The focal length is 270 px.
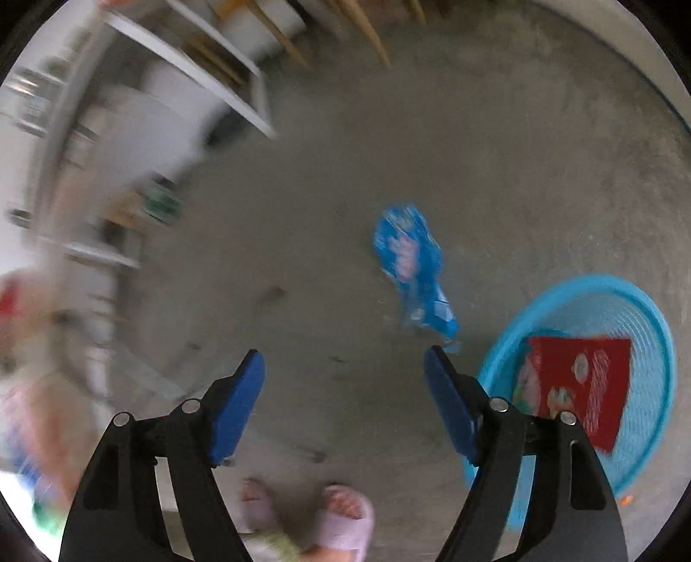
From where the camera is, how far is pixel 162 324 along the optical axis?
865 mm

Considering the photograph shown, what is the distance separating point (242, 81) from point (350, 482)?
1.584 meters

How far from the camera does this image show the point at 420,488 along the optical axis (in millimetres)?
352

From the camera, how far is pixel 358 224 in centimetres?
51.7

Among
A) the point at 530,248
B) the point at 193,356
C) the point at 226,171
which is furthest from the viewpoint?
the point at 226,171

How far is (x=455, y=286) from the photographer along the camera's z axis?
1.325 ft

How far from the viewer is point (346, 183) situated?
1.815 ft

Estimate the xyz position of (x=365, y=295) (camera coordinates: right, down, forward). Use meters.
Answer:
(0.042, 0.018, 0.481)

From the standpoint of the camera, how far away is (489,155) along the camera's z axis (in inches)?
15.90

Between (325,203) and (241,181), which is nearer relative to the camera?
(325,203)

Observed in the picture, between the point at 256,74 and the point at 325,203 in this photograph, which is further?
the point at 256,74

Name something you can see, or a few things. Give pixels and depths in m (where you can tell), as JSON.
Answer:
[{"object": "blue wrapper", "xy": [413, 267], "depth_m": 0.444}, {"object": "light blue basket", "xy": [648, 328]}, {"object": "red packet", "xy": [583, 385]}, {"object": "concrete floor", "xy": [474, 151], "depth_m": 0.420}]

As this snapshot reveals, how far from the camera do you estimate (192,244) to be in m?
0.844

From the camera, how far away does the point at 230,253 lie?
0.706 meters

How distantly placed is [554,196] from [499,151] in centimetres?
13.8

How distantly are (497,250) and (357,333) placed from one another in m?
0.284

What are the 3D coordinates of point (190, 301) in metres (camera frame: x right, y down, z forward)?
(-0.502, 0.054, 0.780)

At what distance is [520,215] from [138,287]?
1.389m
